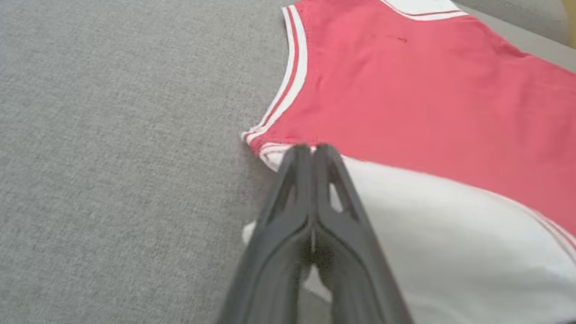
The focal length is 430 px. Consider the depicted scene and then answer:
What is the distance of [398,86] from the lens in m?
0.32

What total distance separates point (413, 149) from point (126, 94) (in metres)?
0.18

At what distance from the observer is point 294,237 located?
0.256 ft

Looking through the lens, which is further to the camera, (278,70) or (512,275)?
(278,70)

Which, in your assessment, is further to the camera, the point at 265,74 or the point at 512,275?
the point at 265,74

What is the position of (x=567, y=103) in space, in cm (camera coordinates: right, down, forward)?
(25.8, -5.4, 37.8)

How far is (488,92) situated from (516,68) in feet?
0.23

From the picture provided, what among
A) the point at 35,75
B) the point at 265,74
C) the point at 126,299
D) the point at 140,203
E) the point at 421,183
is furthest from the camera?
the point at 265,74

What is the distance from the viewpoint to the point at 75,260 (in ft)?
0.67

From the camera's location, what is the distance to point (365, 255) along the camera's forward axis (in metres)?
0.07

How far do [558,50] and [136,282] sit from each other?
530 mm

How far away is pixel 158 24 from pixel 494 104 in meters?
0.27

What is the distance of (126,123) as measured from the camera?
0.809 feet

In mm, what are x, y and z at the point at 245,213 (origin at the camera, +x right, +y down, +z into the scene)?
(-23, 27, 237)

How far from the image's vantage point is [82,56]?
265 mm

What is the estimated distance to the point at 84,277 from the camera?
20.2 cm

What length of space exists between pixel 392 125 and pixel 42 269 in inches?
8.51

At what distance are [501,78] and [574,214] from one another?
0.14 meters

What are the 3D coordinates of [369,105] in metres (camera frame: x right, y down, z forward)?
(0.057, -0.040, 0.298)

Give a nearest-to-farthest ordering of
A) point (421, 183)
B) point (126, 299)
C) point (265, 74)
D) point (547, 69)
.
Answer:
1. point (421, 183)
2. point (126, 299)
3. point (265, 74)
4. point (547, 69)

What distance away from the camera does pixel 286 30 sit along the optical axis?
13.20 inches

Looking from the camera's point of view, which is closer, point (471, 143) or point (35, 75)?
point (35, 75)

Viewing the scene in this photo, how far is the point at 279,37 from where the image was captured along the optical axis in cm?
32.8
